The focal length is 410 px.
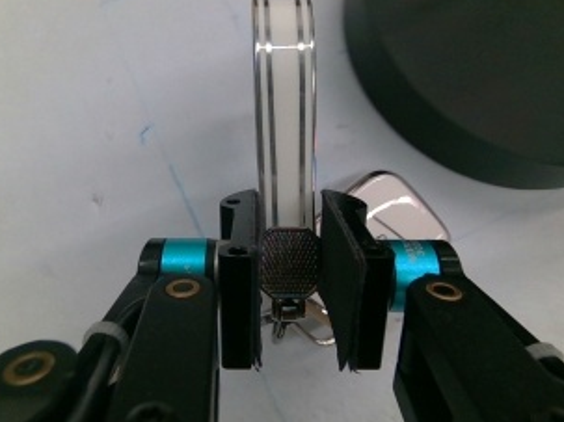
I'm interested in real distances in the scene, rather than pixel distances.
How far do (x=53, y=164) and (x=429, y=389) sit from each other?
0.513 ft

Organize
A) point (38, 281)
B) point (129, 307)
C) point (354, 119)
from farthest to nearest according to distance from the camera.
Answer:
point (354, 119) > point (38, 281) > point (129, 307)

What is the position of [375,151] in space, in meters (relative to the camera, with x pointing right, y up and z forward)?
(0.038, 0.025, 0.172)

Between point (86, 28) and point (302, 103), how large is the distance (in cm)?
13.6

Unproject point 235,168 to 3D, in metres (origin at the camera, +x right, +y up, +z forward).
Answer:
(-0.019, 0.018, 0.165)

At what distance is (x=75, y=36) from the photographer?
172 mm

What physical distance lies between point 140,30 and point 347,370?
0.167m

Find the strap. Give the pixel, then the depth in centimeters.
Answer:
(282, 103), 9.1 centimeters

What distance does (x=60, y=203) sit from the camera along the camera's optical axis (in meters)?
0.156

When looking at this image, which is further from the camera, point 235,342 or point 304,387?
point 304,387

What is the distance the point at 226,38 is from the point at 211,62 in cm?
1.4

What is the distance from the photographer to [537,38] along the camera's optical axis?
7.42 inches

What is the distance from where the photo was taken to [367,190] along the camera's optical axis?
0.158 m

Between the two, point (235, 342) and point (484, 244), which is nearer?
point (235, 342)

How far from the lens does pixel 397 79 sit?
15.0cm

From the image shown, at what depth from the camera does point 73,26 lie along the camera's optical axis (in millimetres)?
173

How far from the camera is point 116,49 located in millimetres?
172

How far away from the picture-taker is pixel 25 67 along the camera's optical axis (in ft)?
0.546
